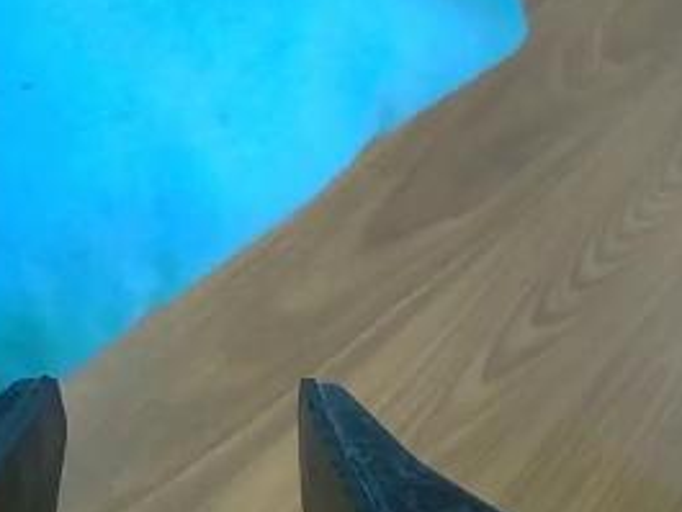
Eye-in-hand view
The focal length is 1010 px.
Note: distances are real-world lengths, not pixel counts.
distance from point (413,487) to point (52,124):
8.6 cm.
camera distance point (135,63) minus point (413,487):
6.7 cm.
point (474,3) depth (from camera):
26.3 cm.
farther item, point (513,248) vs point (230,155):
Point (513,248).
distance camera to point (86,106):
15.8 cm.
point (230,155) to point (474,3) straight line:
10.4 cm.
